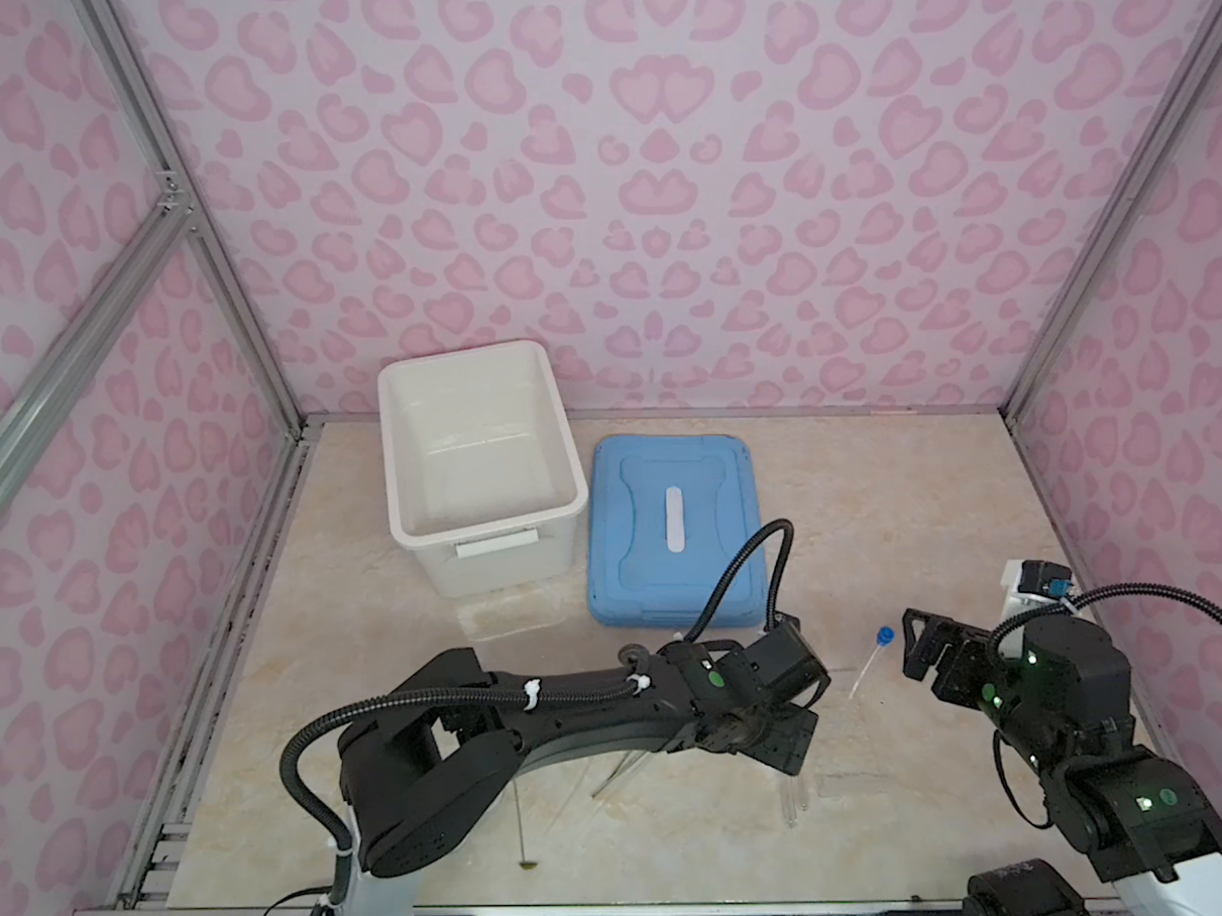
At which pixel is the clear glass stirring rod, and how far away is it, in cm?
(577, 783), 86.3 cm
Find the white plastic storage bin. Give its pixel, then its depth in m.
(482, 474), 1.154 m
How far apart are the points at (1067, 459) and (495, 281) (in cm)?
90.0
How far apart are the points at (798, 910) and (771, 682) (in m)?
0.295
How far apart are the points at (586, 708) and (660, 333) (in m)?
0.736
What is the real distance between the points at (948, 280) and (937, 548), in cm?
38.3
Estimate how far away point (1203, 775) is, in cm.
89.0
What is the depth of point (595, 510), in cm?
109.5
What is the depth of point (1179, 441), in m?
0.926
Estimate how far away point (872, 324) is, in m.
1.139
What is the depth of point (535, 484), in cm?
114.0
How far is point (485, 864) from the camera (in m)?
0.811
